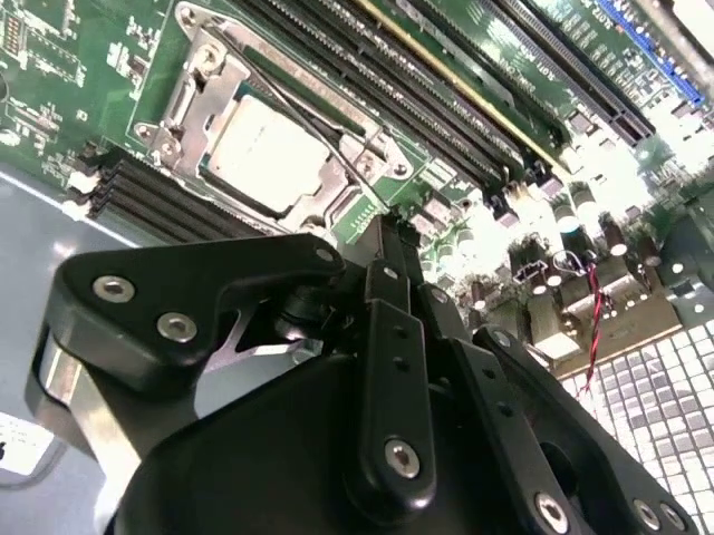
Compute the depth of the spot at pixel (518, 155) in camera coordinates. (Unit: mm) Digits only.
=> 168
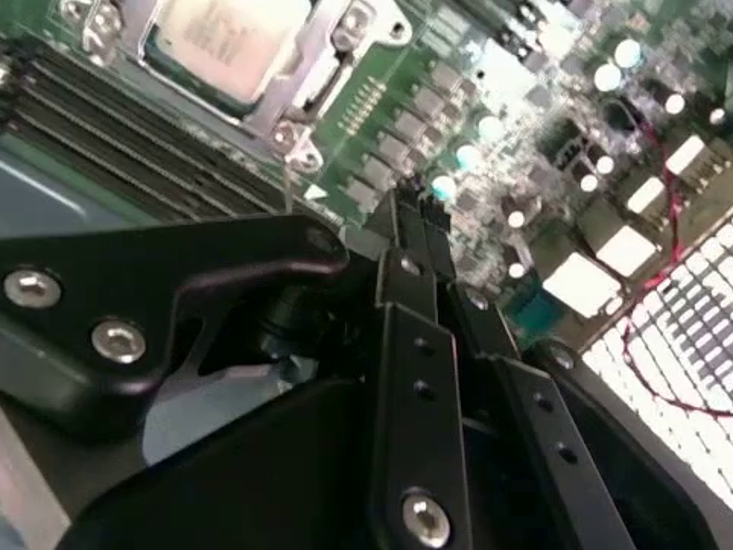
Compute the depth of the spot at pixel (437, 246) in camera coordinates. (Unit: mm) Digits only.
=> 144
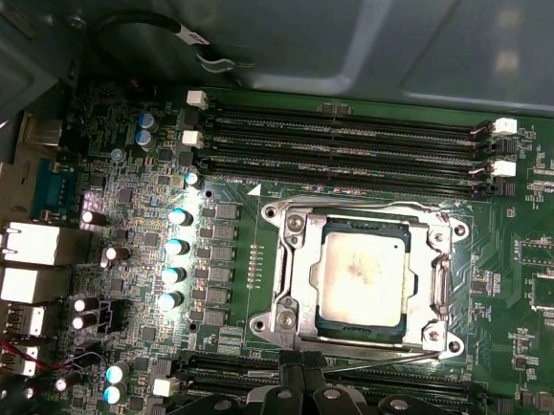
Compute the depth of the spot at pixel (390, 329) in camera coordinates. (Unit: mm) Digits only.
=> 179
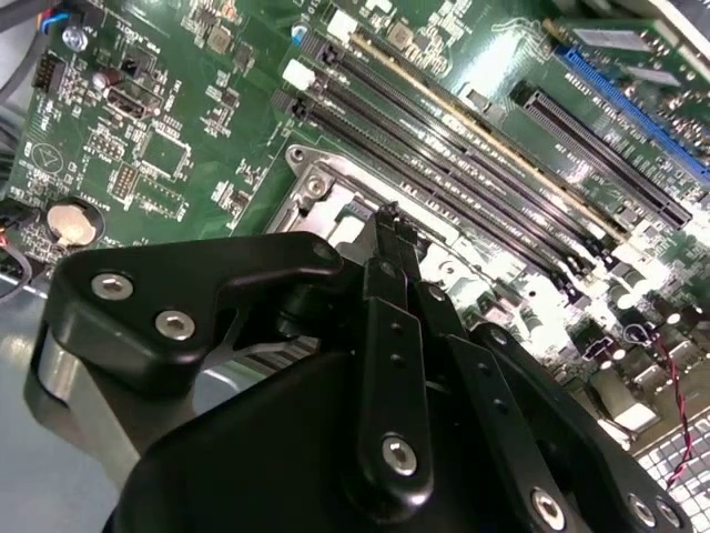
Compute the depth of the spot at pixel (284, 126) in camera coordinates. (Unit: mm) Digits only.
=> 170
